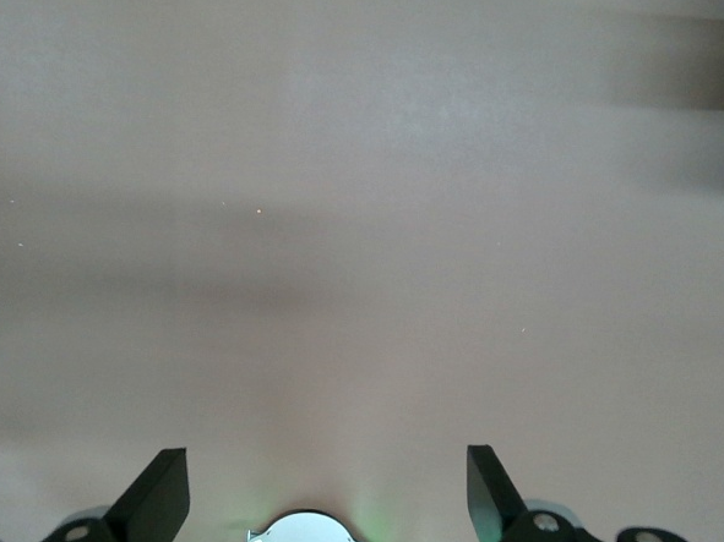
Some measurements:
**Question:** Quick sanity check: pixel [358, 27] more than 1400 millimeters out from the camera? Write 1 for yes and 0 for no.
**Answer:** 0

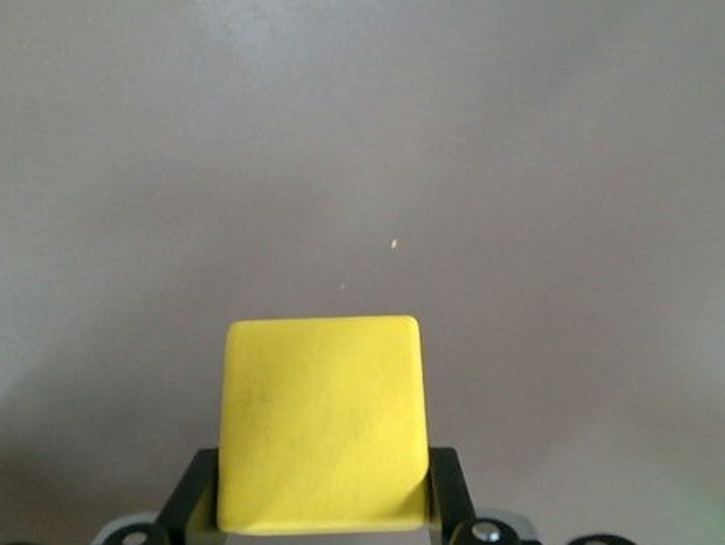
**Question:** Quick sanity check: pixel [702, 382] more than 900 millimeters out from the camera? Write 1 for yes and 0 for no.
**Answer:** 0

